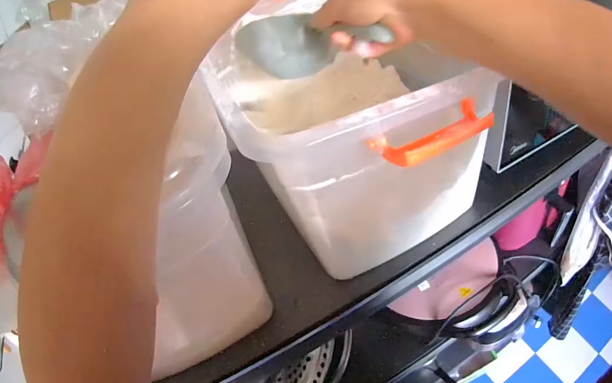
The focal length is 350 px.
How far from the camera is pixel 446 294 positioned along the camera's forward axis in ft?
1.98

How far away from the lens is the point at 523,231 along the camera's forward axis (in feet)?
2.20

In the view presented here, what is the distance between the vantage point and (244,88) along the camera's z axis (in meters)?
0.59

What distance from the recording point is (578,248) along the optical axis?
646 mm

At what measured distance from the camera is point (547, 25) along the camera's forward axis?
0.15 meters

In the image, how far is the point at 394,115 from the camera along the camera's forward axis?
0.768 feet

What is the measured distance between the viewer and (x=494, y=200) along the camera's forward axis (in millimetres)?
412

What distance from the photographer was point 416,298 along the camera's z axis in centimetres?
61.4
